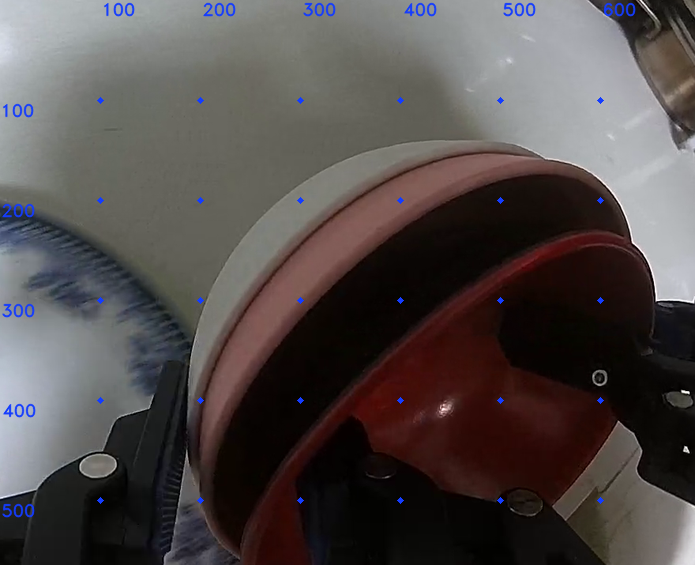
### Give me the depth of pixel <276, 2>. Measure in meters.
Somewhere near 0.249 m.

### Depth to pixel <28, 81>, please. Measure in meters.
0.176 m, roughly.

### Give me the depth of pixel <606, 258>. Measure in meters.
0.111 m or so.

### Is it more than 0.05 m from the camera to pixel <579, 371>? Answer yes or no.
yes

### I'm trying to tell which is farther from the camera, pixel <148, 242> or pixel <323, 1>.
pixel <323, 1>

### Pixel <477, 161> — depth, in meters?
Estimated at 0.090 m.

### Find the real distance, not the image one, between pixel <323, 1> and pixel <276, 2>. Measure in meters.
Estimated: 0.033 m.

